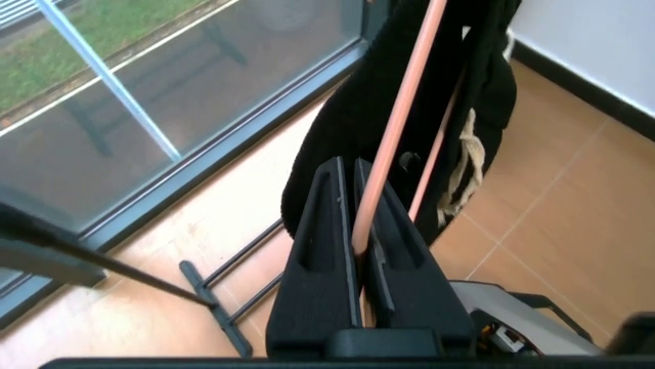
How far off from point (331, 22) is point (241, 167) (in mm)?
695

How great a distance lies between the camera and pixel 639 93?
133.7cm

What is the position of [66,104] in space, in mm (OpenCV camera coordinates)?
(-709, -216, 895)

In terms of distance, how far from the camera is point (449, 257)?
1.201 m

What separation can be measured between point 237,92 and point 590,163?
1.477 m

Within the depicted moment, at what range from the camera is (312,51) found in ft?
4.553

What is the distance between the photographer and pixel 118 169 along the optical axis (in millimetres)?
1160

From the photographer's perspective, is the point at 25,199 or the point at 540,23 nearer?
the point at 25,199

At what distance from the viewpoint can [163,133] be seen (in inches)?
46.56

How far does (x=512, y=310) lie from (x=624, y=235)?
0.728m

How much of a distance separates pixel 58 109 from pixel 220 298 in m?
0.740

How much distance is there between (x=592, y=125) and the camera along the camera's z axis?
1481 mm

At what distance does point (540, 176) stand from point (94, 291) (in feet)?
5.767

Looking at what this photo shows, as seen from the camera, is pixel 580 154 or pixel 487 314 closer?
pixel 487 314

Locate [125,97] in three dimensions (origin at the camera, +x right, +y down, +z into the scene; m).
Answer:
(-0.607, -0.258, 0.995)

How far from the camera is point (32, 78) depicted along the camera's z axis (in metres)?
0.802

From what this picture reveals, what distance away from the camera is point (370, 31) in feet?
5.000

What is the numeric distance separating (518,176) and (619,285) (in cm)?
49.5

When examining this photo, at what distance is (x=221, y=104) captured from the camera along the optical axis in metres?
1.270

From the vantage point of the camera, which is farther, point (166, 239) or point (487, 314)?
point (166, 239)

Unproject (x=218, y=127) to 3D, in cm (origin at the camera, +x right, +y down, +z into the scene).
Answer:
(-43.6, -22.6, 134.5)
